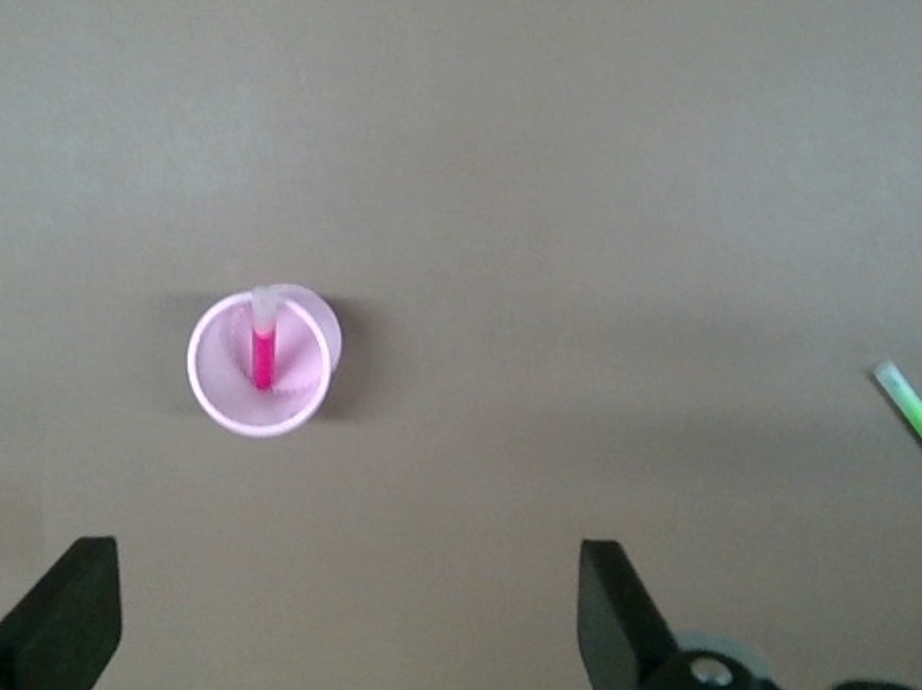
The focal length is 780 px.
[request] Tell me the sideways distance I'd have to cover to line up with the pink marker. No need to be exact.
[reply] 7cm left
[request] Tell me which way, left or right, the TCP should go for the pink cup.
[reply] Left
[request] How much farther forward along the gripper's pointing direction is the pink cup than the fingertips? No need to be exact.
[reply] 37cm
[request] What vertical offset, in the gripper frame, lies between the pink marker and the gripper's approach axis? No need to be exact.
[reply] 3cm up
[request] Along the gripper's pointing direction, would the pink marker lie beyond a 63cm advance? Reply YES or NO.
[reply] NO
